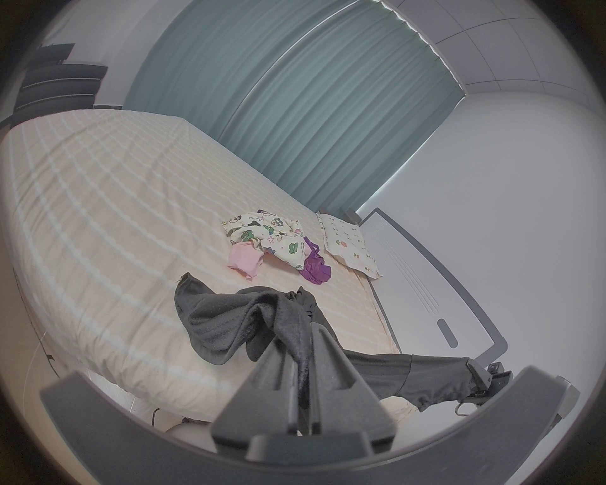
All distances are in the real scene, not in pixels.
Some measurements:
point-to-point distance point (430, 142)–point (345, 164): 1.0 m
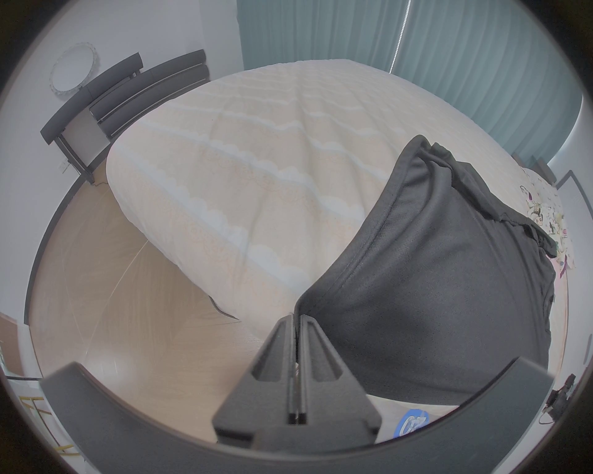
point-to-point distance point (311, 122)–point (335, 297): 0.2 m
